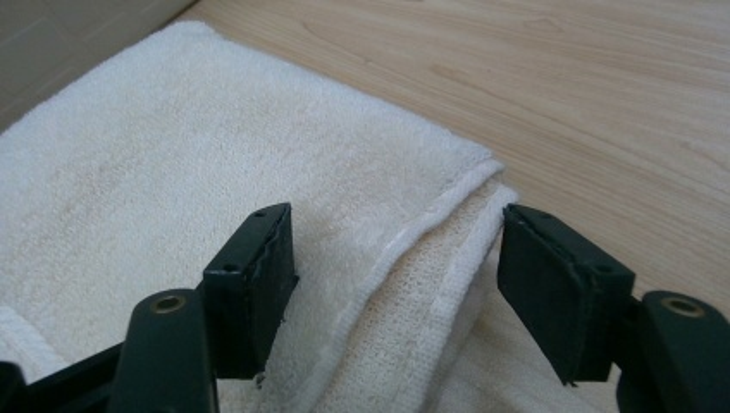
How far would I have to move to get from pixel <711, 202> to pixel <388, 260> in a straight line?
A: 13 cm
B: 51 cm
C: 26 cm
D: 7 cm
A

how far past pixel <59, 205> is pixel <711, 202>, depth-wise
A: 29 cm
B: 16 cm
C: 8 cm
D: 4 cm
D

Need depth of pixel <109, 210> from the camera.
A: 6 cm
B: 16 cm
C: 9 cm
C

How far away does pixel <603, 197> sit from the point where this was shot?
A: 15 cm
B: 22 cm
A

Is it more than 4 cm from the camera to pixel <388, 260>?
A: Yes
B: No
A

